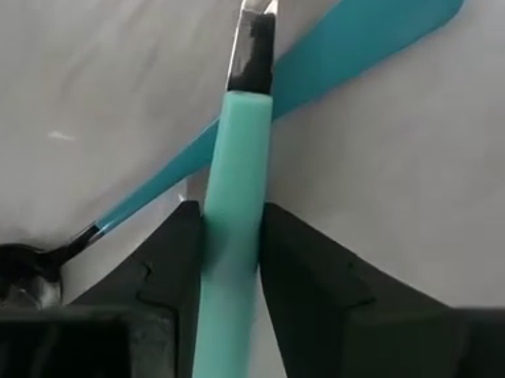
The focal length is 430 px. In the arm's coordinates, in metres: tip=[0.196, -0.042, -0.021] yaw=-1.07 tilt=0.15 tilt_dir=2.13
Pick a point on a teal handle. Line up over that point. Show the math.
Teal handle: pixel (235, 214)
Where the gripper would land: (231, 219)
Error right in the image: about 0.002 m
Error up in the image: about 0.010 m
Image right, in the arm's axes = (cos(yaw), sin(yaw)) = (cos(-1.07), sin(-1.07)) = (0.480, -0.877)
Image up, in the arm's axes = (-sin(yaw), cos(yaw)) = (0.877, 0.480)
Move = error right * image right + error up * image up = 0.002 * (0.480, -0.877) + 0.010 * (0.877, 0.480) = (0.010, 0.003) m
New position = tip + move = (0.196, -0.042) + (0.010, 0.003) = (0.206, -0.039) m
Length of the move = sqrt(0.010^2 + 0.003^2) = 0.010 m
Lined up before moving (within 0.02 m)? 0.010 < 0.02, so yes
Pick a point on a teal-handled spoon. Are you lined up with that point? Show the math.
Teal-handled spoon: pixel (240, 154)
Where the gripper would land: (231, 219)
Error right in the image: about 0.002 m
Error up in the image: about 0.023 m
Image right, in the arm's axes = (cos(yaw), sin(yaw)) = (cos(-1.07), sin(-1.07)) = (0.480, -0.877)
Image up, in the arm's axes = (-sin(yaw), cos(yaw)) = (0.877, 0.480)
Move = error right * image right + error up * image up = 0.002 * (0.480, -0.877) + 0.023 * (0.877, 0.480) = (0.021, 0.009) m
New position = tip + move = (0.196, -0.042) + (0.021, 0.009) = (0.217, -0.033) m
Length of the move = sqrt(0.021^2 + 0.009^2) = 0.023 m
Lined up (within 0.02 m)? 0.023 >= 0.02, so no
